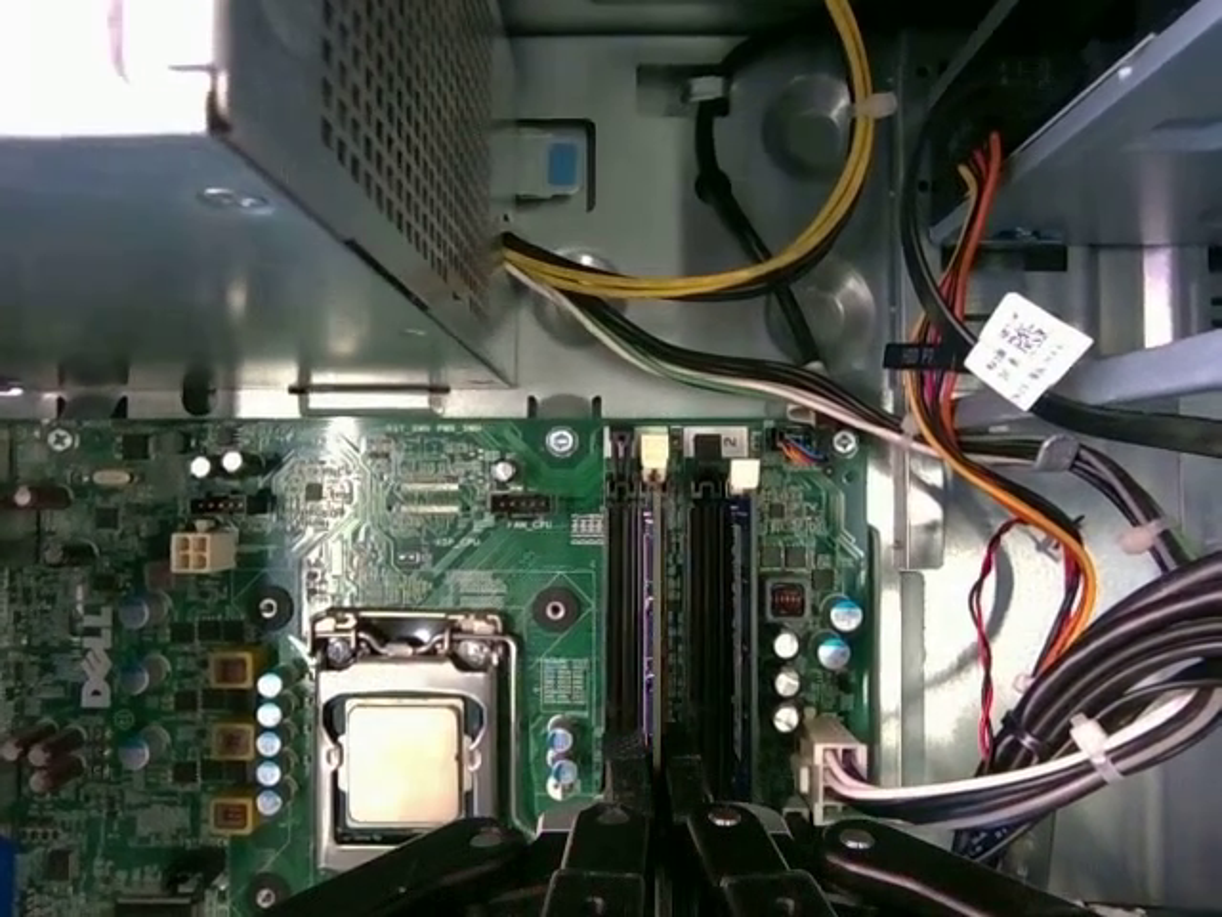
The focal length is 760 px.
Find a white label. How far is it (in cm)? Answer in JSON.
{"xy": [1028, 348], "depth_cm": 11.4}
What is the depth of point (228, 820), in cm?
19.0
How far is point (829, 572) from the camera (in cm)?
19.3
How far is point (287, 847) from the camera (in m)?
0.20
